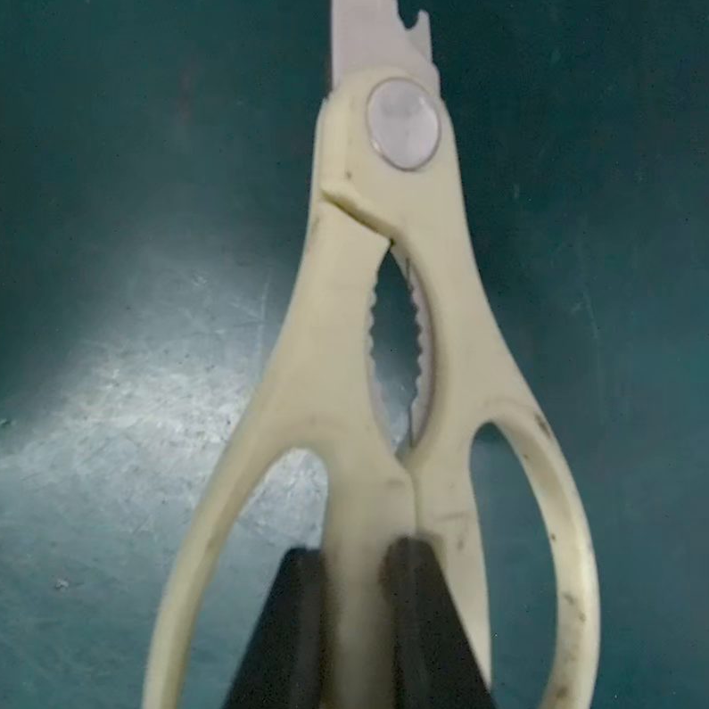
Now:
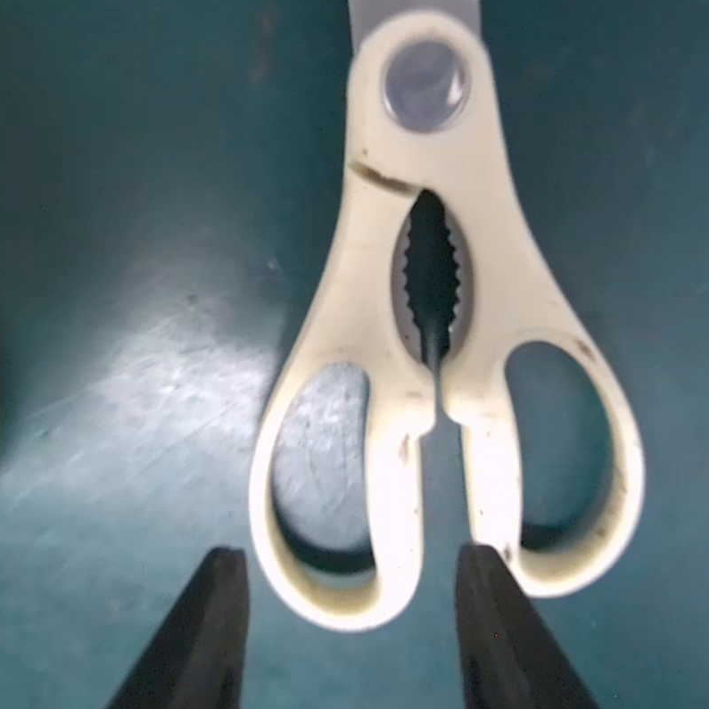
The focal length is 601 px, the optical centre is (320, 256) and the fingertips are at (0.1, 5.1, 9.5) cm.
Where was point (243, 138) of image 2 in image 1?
[171, 174]
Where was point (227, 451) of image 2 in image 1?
[160, 444]
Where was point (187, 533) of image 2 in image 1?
[125, 519]
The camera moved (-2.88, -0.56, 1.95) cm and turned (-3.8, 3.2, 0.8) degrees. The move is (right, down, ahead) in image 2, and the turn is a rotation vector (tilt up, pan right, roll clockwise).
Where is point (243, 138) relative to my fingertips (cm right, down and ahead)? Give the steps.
In image 1: (171, 174)
Lens distortion: small
Without the rotation = (171, 174) rotated by (3.8, -3.2, -0.8) degrees = (131, 134)
Shift in x = 131 - 243 = -112 px
Pixels from centre = 131 - 320 = -189 px
Depth = (focal length × move right - pixels from centre × move ahead) / shift = (601 × (-2.88) - (-189) × 1.95) / (-112) = (-1730.88 - (-368.55)) / (-112) = -1362.33 / (-112) = 12.2 cm
Right of the camera ≈ -1.6 cm
Down from the camera ≈ -2.2 cm
Offset = (right, down, depth) - fingertips = (-1.6, -2.2, 12.2) - (0.1, 5.1, 9.5) = (-1.7, -7.3, 2.7) cm
Between the fingers? no
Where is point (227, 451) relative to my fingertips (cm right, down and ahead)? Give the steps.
In image 1: (160, 444)
Lens distortion: small
Without the rotation = (160, 444) rotated by (3.8, -3.2, -0.8) degrees = (129, 406)
Shift in x = 129 - 227 = -98 px
Pixels from centre = 129 - 320 = -191 px
Depth = (focal length × move right - pixels from centre × move ahead) / shift = (601 × (-2.88) - (-191) × 1.95) / (-98) = (-1730.88 - (-372.45)) / (-98) = -1358.43 / (-98) = 13.9 cm
Right of the camera ≈ -2.2 cm
Down from the camera ≈ 4.2 cm
Offset = (right, down, depth) - fingertips = (-2.2, 4.2, 13.9) - (0.1, 5.1, 9.5) = (-2.3, -0.9, 4.4) cm
Between the fingers? no
